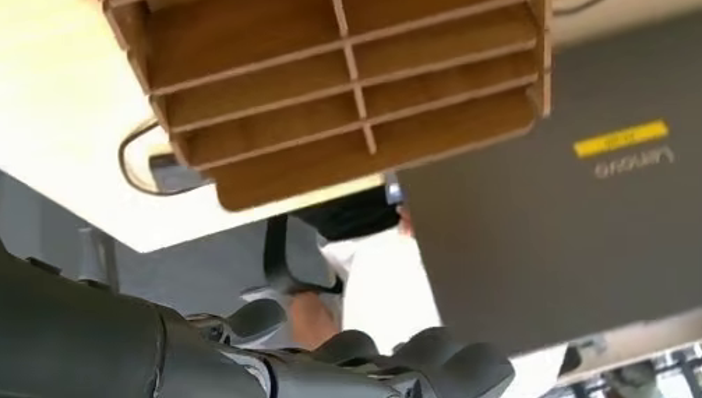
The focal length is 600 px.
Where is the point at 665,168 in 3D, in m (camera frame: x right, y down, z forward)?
(0.243, -0.024, 0.462)

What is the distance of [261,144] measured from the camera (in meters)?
0.329

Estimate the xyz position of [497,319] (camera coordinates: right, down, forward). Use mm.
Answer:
(102, 84, 419)

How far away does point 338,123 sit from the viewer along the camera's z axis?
1.080 ft

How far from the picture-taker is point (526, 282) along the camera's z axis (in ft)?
1.411

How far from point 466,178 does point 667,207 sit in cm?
15.0

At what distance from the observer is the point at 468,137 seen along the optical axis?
34.8cm

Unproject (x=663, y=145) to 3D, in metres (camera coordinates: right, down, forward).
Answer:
(0.248, -0.042, 0.473)

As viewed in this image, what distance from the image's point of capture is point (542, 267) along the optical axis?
1.425 ft

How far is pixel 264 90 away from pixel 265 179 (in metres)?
0.063

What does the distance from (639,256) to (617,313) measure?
0.049 m

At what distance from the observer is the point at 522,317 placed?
1.366 feet

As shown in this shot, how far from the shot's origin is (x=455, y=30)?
12.49 inches

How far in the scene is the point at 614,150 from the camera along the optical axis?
18.78 inches

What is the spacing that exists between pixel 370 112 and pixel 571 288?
0.672ft

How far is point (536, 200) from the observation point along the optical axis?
463 millimetres
